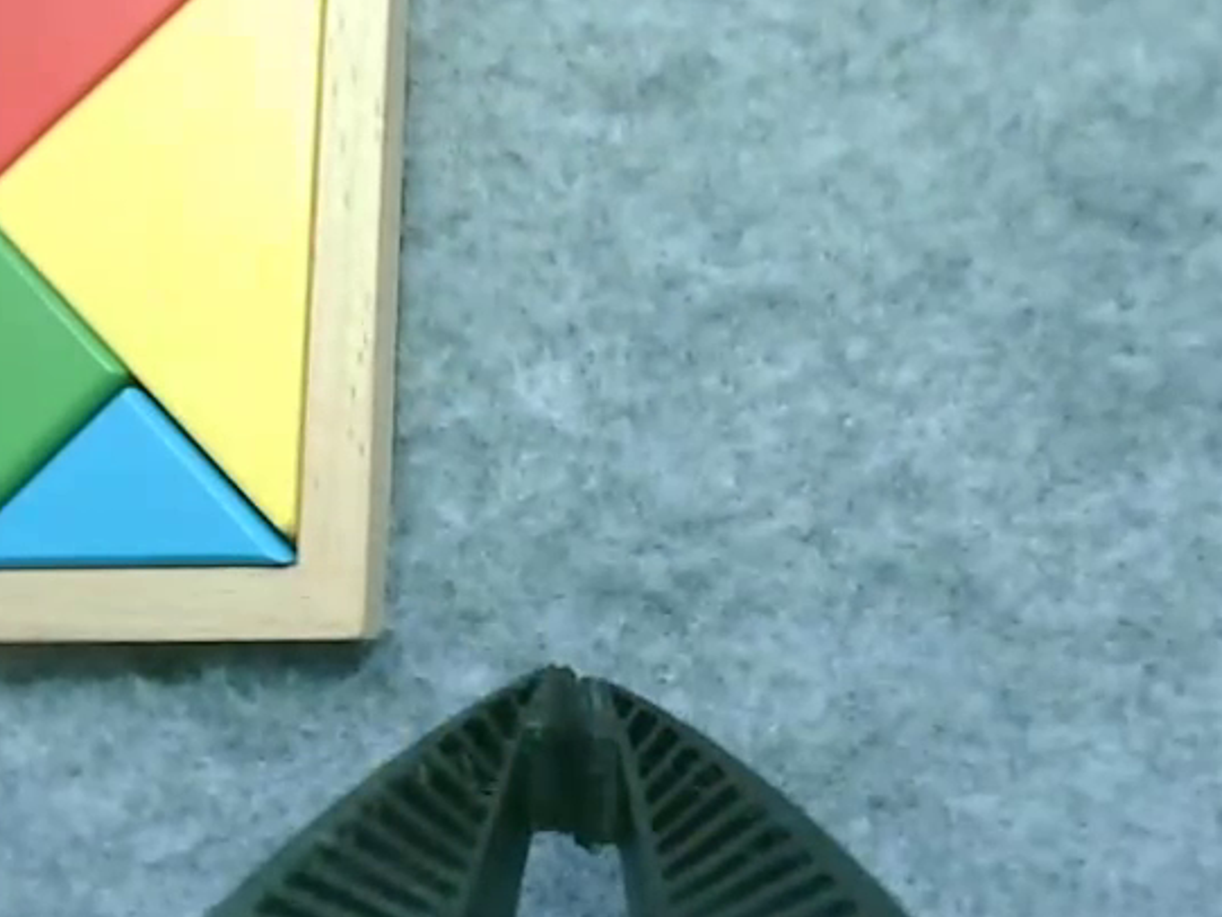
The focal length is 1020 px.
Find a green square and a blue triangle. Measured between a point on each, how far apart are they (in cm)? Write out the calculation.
Green square: at (1, 371), depth ≈ 13.9 cm
Blue triangle: at (127, 495), depth ≈ 13.6 cm
Gap in the image plane ≈ 2.5 cm
Depth gap = 13.9 − 13.6 = 0.3 cm
Straight-line distance = √(gap in the image plane² + depth gap²) = √(2.5² + 0.3²) = 2.5 cm
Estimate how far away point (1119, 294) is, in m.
0.137
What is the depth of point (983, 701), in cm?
13.1
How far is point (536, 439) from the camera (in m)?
0.141
